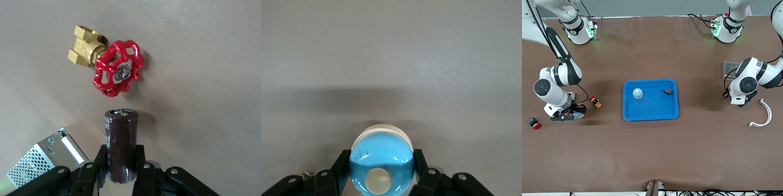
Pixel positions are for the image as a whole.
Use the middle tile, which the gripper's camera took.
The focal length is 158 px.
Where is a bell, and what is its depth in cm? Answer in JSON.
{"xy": [381, 164], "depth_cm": 12.3}
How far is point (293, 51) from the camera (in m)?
0.186
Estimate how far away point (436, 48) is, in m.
0.184
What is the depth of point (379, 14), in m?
0.181
